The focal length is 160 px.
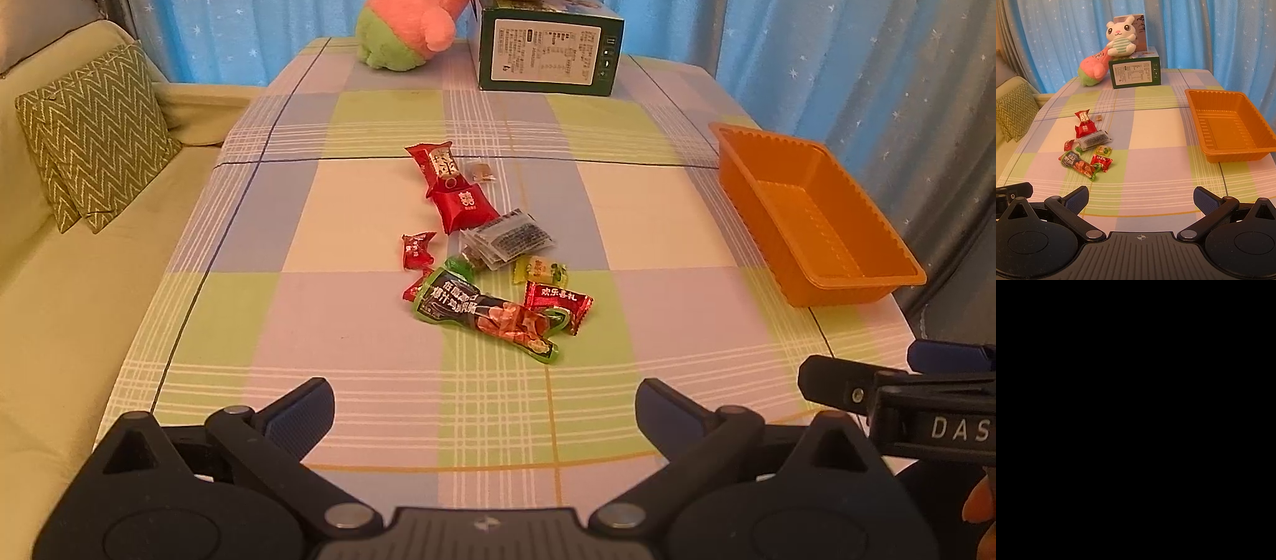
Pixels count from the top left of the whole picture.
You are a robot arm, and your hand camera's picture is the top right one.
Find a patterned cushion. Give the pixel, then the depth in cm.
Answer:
[1012,110], 100.6 cm

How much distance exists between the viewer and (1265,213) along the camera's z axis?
60 mm

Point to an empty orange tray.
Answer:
[1212,154]

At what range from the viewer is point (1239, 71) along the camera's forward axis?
735mm

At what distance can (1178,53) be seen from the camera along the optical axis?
84.3cm

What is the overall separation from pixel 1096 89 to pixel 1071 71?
65.8 centimetres

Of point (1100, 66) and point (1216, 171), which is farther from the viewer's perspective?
point (1100, 66)

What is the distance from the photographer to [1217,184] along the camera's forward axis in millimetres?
301

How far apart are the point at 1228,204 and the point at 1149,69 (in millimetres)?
618

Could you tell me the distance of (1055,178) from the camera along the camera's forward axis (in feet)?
1.187

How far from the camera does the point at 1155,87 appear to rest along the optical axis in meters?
0.638

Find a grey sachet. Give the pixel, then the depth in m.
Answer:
(1094, 140), 0.405 m

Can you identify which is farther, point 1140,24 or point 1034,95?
point 1034,95

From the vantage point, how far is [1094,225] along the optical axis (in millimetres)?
271

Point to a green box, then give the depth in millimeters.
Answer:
(1135,72), 616 millimeters

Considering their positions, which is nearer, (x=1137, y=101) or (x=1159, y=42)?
(x=1137, y=101)

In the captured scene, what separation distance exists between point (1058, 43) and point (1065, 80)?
351mm

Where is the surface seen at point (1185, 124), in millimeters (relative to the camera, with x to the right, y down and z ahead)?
(142, -45, 452)

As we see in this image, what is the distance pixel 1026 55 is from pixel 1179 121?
1.504 meters

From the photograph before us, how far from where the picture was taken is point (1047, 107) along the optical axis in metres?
0.645

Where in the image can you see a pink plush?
[1094, 67]

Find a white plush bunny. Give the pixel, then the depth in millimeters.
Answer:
(1120, 38), 555 millimeters

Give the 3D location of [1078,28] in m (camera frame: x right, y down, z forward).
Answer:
(-0.382, -0.736, 0.826)
